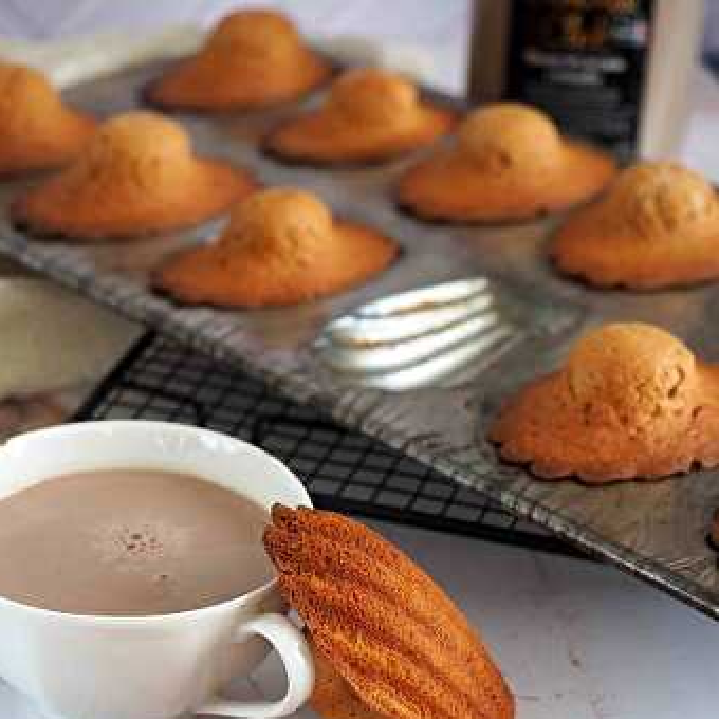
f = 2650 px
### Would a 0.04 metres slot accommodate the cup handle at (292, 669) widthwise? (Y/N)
Y

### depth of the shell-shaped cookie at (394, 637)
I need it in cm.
65.6 centimetres

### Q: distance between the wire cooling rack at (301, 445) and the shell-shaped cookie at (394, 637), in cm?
16.2 centimetres

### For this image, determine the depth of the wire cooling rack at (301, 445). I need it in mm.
807 millimetres

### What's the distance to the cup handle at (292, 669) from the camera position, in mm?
652 millimetres

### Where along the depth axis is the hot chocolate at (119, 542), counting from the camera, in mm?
676 millimetres

